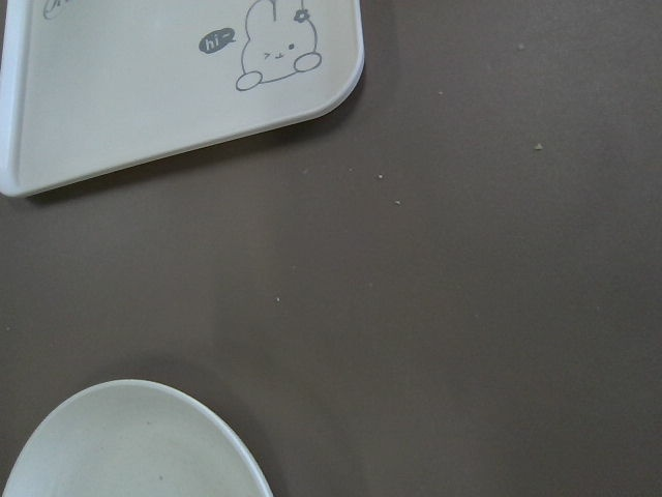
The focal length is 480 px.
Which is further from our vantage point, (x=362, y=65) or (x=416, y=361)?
(x=362, y=65)

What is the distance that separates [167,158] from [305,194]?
110 millimetres

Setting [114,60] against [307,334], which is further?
[114,60]

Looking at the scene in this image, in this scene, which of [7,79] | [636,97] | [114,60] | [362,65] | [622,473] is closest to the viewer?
[622,473]

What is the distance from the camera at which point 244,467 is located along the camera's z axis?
233mm

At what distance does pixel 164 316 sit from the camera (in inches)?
11.79

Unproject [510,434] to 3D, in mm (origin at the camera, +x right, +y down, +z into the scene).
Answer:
(80, 84, 215)

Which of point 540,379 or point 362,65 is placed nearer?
point 540,379

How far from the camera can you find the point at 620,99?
0.22 m

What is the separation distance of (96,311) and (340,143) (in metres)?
0.20

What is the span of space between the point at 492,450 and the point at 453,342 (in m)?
0.05

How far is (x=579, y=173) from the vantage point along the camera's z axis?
223 mm

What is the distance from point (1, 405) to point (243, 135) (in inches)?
10.34

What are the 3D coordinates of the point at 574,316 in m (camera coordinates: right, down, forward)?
(0.108, 0.031, 0.214)

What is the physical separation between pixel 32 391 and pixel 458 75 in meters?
0.34

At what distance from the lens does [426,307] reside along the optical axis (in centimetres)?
23.9

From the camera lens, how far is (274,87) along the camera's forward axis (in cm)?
29.6

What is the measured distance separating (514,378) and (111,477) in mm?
240

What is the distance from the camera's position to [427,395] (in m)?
0.23

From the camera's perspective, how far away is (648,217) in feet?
0.69

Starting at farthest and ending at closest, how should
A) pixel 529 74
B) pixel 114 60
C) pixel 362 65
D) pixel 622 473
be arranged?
1. pixel 114 60
2. pixel 362 65
3. pixel 529 74
4. pixel 622 473

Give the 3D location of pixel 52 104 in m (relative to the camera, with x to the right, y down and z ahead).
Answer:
(-0.222, -0.113, 0.377)

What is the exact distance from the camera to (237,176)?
0.977ft
